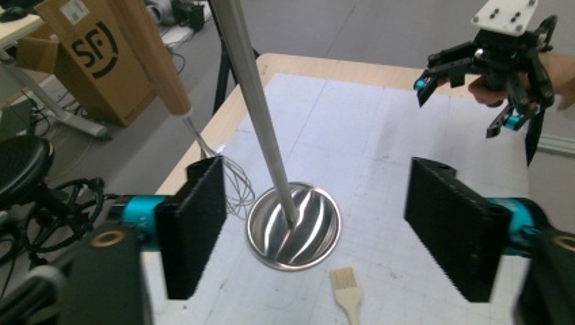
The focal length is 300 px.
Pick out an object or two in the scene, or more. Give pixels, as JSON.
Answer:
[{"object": "whisk", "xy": [231, 183]}]

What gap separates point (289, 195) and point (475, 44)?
30.6 centimetres

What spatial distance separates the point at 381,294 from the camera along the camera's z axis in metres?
0.374

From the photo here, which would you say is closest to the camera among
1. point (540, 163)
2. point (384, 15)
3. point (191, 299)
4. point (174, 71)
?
point (174, 71)

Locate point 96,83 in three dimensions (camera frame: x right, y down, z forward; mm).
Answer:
(-933, -388, 1429)

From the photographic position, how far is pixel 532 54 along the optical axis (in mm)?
330

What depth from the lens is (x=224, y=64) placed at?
1.450m

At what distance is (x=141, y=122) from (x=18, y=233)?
74.6 cm

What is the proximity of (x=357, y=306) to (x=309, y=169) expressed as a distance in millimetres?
226

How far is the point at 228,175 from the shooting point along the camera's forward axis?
52.6 centimetres

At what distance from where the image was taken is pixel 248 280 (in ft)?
1.337

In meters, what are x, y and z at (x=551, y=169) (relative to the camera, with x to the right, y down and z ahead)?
(1.018, 0.029, 1.129)

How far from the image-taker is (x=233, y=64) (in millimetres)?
228

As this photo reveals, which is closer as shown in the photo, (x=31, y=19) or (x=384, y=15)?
(x=31, y=19)

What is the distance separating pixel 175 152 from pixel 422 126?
1.224 m

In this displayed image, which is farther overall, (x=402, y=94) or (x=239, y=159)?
(x=402, y=94)

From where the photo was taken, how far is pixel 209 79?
1808mm

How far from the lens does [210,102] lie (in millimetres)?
1667
